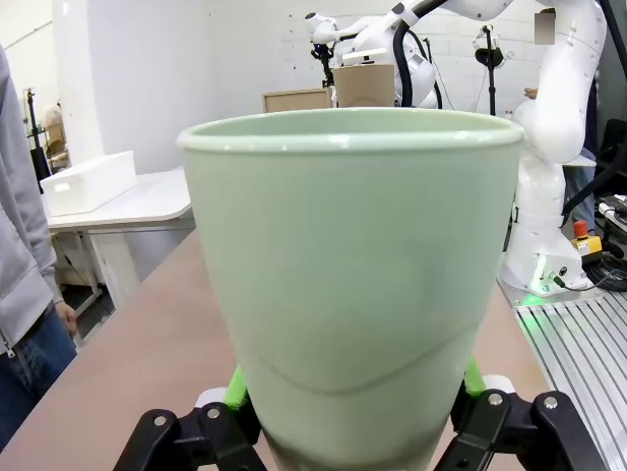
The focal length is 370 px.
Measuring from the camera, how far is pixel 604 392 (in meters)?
0.417

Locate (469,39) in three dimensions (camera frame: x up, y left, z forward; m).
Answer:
(1.737, -1.374, 2.739)

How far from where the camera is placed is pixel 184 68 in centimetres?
253.1

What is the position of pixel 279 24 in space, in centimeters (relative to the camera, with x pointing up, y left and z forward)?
(197.4, 31.9, 307.3)

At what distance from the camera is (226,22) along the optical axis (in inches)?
120.84

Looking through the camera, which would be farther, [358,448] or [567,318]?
[567,318]

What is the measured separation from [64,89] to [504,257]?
2095 millimetres

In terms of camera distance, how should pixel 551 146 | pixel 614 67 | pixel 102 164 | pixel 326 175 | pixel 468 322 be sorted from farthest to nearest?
pixel 614 67
pixel 102 164
pixel 551 146
pixel 468 322
pixel 326 175

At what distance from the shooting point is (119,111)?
178.1 cm

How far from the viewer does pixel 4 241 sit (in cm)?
44.2

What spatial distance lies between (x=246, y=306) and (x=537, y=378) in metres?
0.388

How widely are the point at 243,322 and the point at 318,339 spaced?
0.057 ft

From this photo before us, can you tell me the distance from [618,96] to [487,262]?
3.710 metres

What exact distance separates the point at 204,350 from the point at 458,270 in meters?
0.435

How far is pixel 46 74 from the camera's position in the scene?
9.726 feet

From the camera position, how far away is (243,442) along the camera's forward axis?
8.3cm

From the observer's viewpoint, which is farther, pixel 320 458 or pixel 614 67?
pixel 614 67

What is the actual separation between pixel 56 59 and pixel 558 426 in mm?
2239

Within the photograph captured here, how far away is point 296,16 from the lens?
3.031 meters

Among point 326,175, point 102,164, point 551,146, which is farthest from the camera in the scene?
point 102,164

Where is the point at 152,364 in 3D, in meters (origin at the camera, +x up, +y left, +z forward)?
(-0.162, 0.203, 0.416)

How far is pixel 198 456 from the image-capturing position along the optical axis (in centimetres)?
8.9
